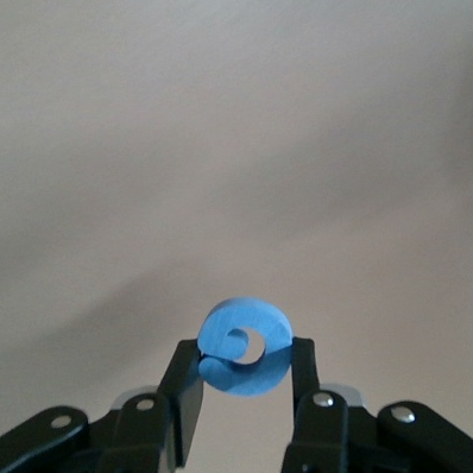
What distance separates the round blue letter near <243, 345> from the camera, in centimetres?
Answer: 14.9 cm
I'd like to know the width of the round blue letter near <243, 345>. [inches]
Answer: 1.2 in
